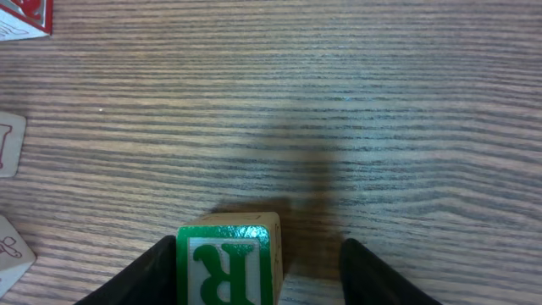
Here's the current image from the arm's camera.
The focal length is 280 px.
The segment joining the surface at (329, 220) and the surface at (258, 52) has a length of 76 mm.
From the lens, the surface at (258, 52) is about 119 mm away.
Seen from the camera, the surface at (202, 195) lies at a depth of 116 mm.
